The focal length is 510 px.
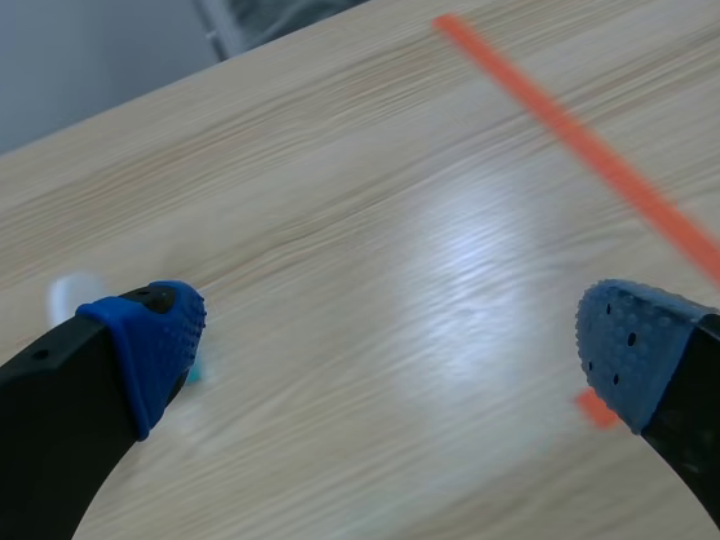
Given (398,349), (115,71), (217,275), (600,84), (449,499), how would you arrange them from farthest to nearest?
(115,71) → (600,84) → (217,275) → (398,349) → (449,499)

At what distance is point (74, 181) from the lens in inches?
15.45

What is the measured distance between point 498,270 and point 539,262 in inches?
0.93

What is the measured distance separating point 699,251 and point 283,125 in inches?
11.15

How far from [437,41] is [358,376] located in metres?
0.280

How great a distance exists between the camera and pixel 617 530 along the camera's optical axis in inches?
8.58

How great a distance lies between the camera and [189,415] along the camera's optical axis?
0.276 metres

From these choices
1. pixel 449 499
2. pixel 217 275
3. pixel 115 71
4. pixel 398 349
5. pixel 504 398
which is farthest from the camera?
pixel 115 71

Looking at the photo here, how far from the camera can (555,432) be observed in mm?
243

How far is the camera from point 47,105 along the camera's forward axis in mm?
710

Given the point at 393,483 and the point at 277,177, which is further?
the point at 277,177

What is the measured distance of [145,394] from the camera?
90 mm

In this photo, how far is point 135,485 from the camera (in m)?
0.261

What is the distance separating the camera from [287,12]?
22.97 inches

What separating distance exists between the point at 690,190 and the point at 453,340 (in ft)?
0.554

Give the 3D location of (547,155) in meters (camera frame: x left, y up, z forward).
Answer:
(-0.121, 0.074, 0.331)

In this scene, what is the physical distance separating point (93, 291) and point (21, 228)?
0.100 m

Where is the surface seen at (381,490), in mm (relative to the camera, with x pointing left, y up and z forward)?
(-11, -106, 242)

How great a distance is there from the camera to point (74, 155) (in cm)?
40.8

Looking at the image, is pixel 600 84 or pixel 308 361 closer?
pixel 308 361

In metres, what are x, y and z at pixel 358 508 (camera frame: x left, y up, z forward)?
(0.001, -0.114, 0.239)

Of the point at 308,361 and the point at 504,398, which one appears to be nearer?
the point at 504,398

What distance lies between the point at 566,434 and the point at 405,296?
0.361 ft
